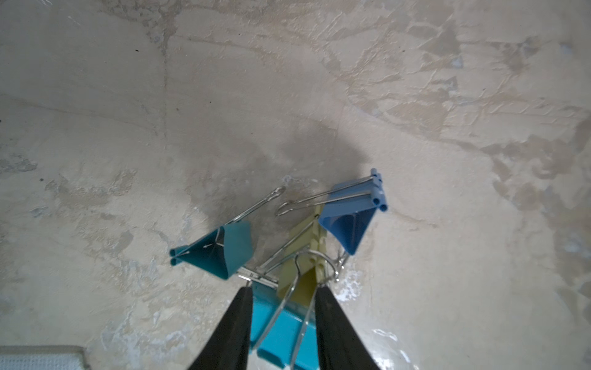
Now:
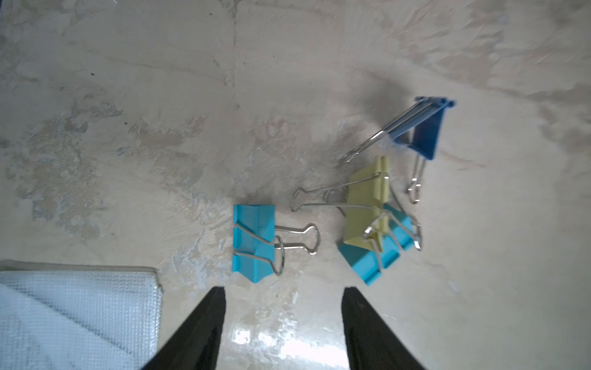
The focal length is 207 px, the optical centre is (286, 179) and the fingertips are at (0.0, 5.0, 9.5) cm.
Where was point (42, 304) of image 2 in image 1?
out of view
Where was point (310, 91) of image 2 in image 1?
[251, 143]
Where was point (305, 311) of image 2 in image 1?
out of view
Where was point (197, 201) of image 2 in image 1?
[128, 270]
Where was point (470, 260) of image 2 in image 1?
[422, 327]
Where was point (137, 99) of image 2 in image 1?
[54, 150]
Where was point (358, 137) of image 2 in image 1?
[304, 195]
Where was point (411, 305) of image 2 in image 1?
out of view
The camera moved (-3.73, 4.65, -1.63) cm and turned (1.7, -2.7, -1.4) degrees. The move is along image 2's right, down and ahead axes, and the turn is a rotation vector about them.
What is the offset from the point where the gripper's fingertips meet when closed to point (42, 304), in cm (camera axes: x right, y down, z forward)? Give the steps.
In image 1: out of view, so can't triangulate
Estimated depth ≈ 17.3 cm
Right of the camera ≈ -20.4 cm
Down from the camera ≈ 9.9 cm
Offset = (right, down, depth) - fingertips = (-20.4, 9.9, 17.3) - (0.0, 5.0, 9.5) = (-20.4, 4.9, 7.8) cm
Between the fingers? no
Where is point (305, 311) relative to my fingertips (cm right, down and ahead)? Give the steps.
In image 1: out of view, so can't triangulate
Estimated depth ≈ 16.0 cm
Right of the camera ≈ 1.5 cm
Down from the camera ≈ 9.6 cm
Offset = (right, down, depth) - fingertips = (1.5, 9.6, 16.0) - (0.0, 5.0, 9.5) = (1.5, 4.6, 6.5) cm
Between the fingers? no
